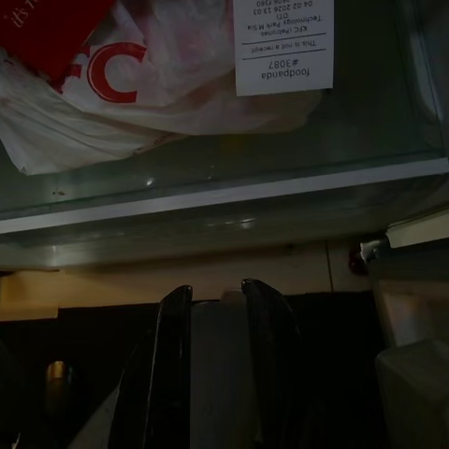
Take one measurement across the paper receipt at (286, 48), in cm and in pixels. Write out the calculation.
True size ≈ 3.8 cm
Edges: (235, 48), (333, 48)
Apparent size = 333 − 235 = 98 px
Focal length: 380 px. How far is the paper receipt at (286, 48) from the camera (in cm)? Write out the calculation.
Distance from the camera = focal length × true size ÷ apparent size = 380 × 3.8 ÷ 98 = 14.7 cm
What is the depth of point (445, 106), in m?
0.202
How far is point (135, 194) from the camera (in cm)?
23.1
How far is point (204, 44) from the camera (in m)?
0.161
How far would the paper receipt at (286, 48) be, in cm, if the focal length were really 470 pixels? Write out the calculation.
Distance from the camera = focal length × true size ÷ apparent size = 470 × 3.8 ÷ 98 = 18.2 cm
